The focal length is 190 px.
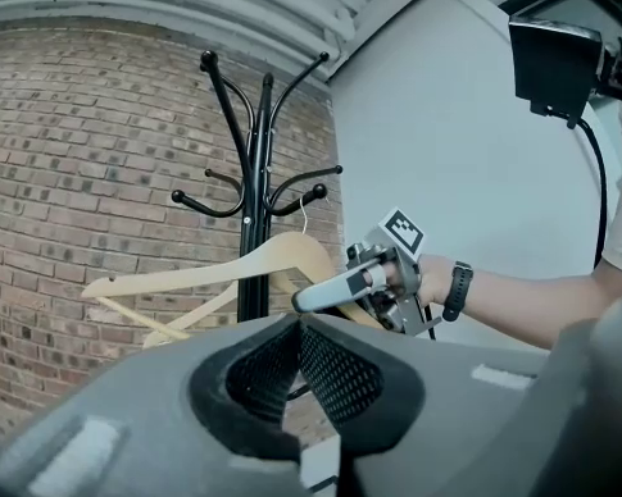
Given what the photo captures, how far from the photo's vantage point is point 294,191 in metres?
0.86

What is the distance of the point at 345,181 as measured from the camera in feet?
3.33

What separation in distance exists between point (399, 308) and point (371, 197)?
0.76 metres

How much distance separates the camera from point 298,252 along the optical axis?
0.700ft

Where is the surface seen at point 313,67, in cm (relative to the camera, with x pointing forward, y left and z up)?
(29.5, -1.3, 36.7)

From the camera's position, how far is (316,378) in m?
0.09

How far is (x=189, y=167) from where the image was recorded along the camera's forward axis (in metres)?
0.59

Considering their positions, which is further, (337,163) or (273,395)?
(337,163)

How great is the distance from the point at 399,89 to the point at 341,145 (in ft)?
1.46

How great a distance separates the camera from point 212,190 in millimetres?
639

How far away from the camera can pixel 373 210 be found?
2.835 ft

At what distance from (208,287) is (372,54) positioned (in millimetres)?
1524

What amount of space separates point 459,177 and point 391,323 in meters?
0.64

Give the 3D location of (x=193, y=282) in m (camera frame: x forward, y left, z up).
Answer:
(0.173, 0.116, -0.036)

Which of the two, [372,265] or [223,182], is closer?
[372,265]

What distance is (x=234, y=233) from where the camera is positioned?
26.69 inches

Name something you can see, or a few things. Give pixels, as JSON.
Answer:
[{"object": "held hanger", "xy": [203, 274]}]

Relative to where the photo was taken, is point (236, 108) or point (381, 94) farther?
point (381, 94)
